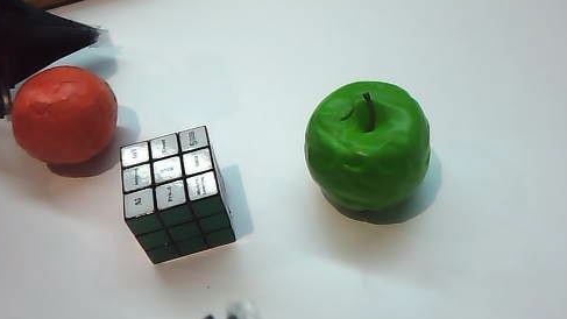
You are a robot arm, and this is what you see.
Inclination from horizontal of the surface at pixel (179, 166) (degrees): 1
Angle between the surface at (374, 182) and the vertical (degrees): 14
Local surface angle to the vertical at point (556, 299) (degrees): 90
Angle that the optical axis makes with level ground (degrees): 54
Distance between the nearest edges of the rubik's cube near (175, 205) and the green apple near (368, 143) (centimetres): 5
